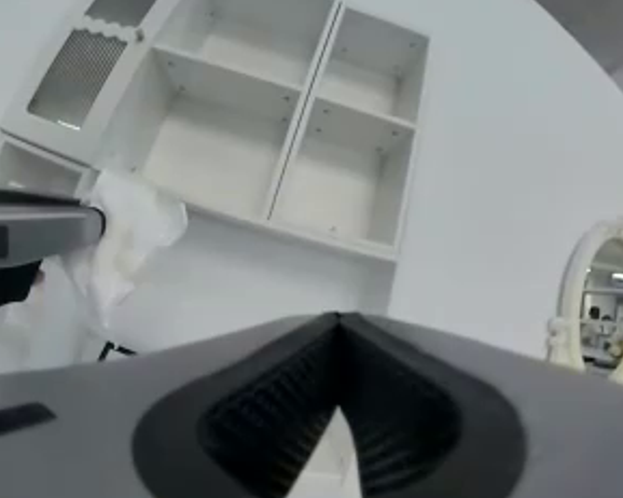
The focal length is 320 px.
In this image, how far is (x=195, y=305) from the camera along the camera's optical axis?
34.43 inches

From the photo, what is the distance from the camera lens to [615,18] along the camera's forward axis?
2589 millimetres

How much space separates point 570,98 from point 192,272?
162.3 cm

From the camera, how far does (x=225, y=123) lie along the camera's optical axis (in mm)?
885

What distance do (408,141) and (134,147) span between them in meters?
0.704

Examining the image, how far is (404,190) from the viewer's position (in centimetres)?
69.9

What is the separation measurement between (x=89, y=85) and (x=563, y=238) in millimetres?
1547

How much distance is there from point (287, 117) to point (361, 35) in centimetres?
33.3

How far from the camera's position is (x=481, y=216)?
38.03 inches

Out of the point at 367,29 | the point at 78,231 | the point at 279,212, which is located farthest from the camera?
the point at 367,29

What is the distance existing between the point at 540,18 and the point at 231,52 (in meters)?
1.477

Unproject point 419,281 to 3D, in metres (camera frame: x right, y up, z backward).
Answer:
(0.309, -0.102, -0.931)

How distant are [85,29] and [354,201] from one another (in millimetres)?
866

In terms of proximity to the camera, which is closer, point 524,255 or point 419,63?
point 419,63

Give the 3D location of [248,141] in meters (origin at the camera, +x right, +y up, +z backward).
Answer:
(-0.186, 0.302, -0.893)

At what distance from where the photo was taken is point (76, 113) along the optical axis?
1.993ft

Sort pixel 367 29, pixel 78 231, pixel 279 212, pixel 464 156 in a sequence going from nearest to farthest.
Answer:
pixel 78 231
pixel 279 212
pixel 367 29
pixel 464 156

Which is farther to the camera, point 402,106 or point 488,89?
point 488,89

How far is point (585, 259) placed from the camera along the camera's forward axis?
0.974 meters

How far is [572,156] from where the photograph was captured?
104.0cm

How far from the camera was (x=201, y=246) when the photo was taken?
0.880 m

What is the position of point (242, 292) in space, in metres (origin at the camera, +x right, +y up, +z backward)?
(-0.183, -0.118, -0.890)

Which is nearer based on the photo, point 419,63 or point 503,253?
point 419,63
